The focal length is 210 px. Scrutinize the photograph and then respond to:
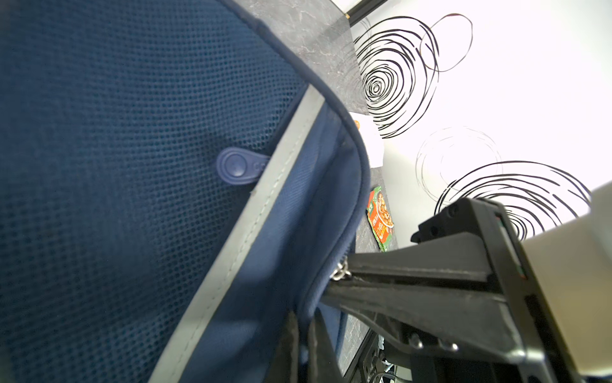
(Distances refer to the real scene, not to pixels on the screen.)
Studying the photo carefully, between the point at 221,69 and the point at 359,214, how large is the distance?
0.239ft

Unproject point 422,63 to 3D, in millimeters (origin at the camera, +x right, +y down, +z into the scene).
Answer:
(329, -340, 590)

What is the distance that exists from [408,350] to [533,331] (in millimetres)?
56

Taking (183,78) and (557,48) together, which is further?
(557,48)

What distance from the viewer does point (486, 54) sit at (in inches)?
20.23

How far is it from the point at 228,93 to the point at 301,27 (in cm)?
43.7

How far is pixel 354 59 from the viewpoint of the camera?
2.002 ft

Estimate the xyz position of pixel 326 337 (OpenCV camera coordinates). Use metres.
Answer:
(0.008, 0.045, 0.073)

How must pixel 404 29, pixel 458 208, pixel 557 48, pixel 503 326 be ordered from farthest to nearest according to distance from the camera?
pixel 404 29
pixel 557 48
pixel 458 208
pixel 503 326

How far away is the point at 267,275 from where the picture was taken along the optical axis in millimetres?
93

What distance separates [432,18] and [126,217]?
773 mm

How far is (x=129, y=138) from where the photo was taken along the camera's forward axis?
0.204 feet

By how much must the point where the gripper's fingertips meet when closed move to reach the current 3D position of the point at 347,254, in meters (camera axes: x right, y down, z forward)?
(0.022, -0.024, 0.009)

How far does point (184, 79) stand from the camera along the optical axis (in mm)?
69

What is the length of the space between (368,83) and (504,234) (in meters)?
0.685

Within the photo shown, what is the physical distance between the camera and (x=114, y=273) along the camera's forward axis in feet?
0.206

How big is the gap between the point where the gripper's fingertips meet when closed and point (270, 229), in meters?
0.040

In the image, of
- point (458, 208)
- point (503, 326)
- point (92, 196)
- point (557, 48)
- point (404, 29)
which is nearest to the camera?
point (92, 196)

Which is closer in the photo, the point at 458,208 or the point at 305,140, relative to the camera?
the point at 305,140

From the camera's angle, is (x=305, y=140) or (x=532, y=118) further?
(x=532, y=118)

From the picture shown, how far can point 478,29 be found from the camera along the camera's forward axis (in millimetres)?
515

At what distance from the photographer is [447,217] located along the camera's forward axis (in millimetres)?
127

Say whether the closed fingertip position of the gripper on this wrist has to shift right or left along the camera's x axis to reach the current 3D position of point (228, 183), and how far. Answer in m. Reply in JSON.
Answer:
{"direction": "left", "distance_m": 0.026}

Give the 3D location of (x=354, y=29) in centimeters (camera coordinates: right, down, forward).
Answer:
(16.3, -49.5, 68.2)

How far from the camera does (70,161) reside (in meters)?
0.055

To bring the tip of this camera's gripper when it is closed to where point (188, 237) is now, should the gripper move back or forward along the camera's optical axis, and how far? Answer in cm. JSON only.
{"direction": "back", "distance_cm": 1.9}

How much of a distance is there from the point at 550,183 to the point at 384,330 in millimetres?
642
